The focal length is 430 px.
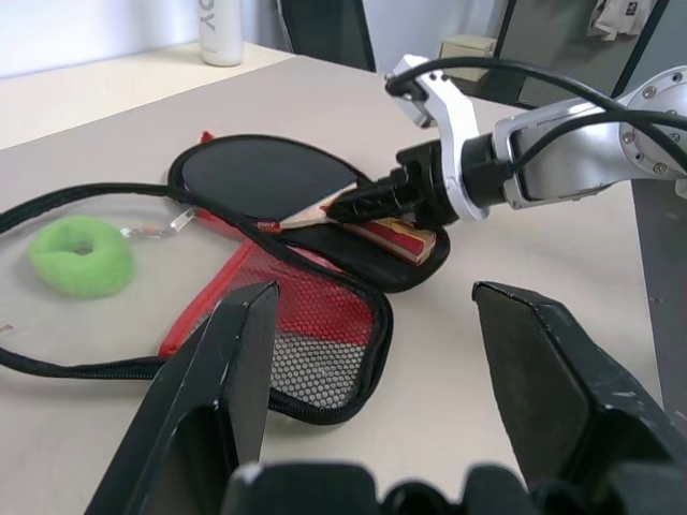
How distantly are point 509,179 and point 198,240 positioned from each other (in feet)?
0.735

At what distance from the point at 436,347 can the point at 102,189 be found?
27.7 cm

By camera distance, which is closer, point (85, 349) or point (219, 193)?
point (85, 349)

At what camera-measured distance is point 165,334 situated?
25.1 cm

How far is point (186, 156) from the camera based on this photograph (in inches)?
16.04

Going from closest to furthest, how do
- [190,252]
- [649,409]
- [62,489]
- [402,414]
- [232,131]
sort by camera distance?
[649,409], [62,489], [402,414], [190,252], [232,131]

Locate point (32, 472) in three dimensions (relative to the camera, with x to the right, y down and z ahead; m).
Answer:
(-0.136, 0.094, 0.184)

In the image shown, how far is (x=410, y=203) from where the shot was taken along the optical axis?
291 millimetres

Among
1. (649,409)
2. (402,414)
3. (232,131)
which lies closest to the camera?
(649,409)

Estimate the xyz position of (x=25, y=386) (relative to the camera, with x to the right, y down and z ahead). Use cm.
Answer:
(-16.2, 6.5, 21.4)

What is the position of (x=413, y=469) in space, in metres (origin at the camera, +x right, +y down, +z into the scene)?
(0.035, 0.103, 0.205)

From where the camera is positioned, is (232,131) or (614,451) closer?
(614,451)

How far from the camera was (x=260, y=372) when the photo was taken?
0.079m

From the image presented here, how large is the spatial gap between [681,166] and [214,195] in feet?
1.035

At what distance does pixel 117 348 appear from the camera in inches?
9.41

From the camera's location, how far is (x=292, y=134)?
50.3 cm

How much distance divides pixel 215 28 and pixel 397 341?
643 millimetres

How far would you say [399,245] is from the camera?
0.318m

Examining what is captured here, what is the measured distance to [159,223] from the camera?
1.093ft

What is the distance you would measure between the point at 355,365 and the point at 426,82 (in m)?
0.174

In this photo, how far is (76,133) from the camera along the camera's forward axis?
0.444 meters

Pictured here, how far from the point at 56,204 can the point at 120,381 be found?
173 millimetres
